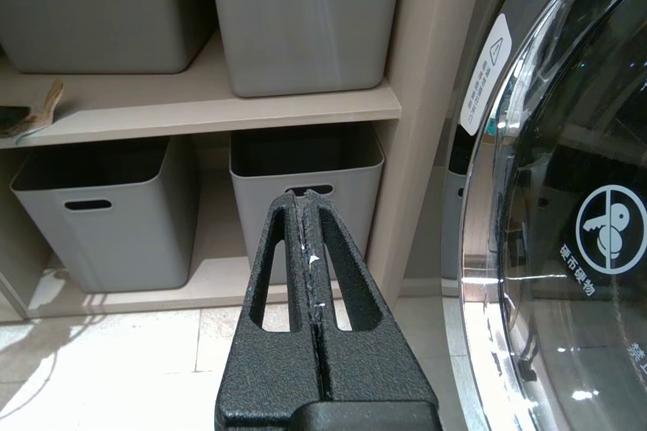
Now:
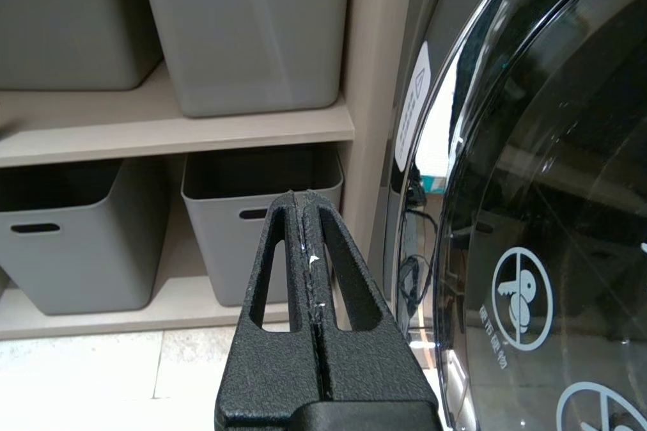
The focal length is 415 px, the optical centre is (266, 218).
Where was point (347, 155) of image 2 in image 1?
[390, 135]
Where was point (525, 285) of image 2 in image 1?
[617, 216]
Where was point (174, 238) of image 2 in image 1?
[207, 220]
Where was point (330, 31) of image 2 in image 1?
[383, 13]
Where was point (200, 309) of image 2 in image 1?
[236, 288]
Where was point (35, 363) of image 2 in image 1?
[78, 339]
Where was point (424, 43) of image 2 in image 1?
[500, 15]
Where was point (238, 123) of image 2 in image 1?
[289, 102]
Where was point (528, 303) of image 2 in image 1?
[620, 231]
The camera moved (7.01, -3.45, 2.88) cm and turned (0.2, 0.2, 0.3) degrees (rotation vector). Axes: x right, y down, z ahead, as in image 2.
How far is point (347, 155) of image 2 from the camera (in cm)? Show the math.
In image 1: (390, 135)
Lens distortion: small
Corrected for the turn = (390, 135) rotated by (-0.2, -0.2, -0.3) degrees = (388, 136)
Parallax in x = 388 - 347 = 41 px
Pixels from centre = 388 - 266 = 122 px
Depth = (focal length × move right - pixels from centre × move ahead) / parallax = (415 × 7.01 - 122 × 2.88) / 41 = (2909.15 - 351.36) / 41 = 2557.79 / 41 = 62.4 cm
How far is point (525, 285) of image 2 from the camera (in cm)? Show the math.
In image 1: (617, 216)
Lens distortion: too large to triangulate
Depth by eye ≈ 20.4 cm
